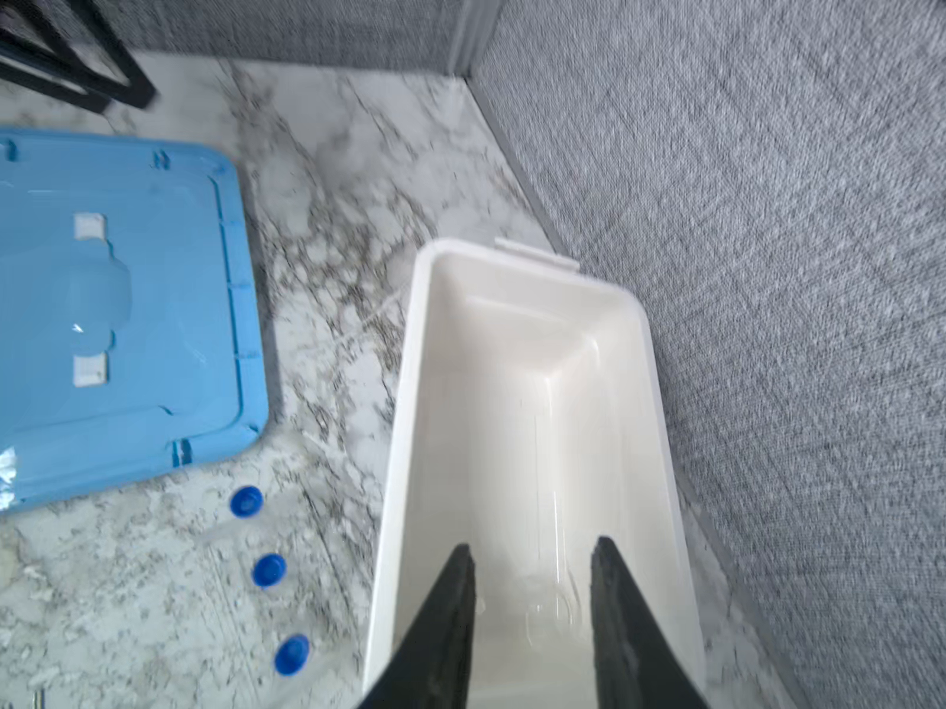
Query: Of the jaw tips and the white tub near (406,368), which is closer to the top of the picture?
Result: The white tub near (406,368) is nearer the top of the picture than the jaw tips.
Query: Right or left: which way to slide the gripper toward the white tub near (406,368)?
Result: To bring the tool in line with the white tub, nudge it left.
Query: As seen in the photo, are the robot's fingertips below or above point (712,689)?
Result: In the photo, the robot's fingertips are above point (712,689).
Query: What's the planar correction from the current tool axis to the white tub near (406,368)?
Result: To center the white tub near (406,368) on the tool axis, the gripper moves 82 mm left and 56 mm down.
